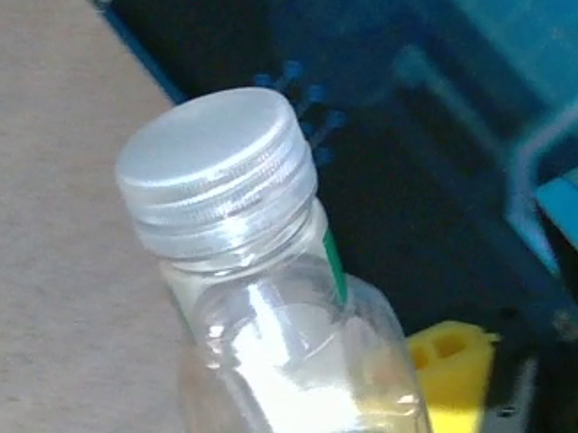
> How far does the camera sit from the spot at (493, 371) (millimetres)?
~231 millimetres
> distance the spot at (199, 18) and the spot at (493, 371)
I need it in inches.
~26.9 inches
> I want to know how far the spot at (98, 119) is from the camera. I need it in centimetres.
~73.2 centimetres
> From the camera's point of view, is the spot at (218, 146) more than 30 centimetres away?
no
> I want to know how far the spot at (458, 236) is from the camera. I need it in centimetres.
~73.5 centimetres
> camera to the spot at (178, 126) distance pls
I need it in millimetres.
~149 millimetres
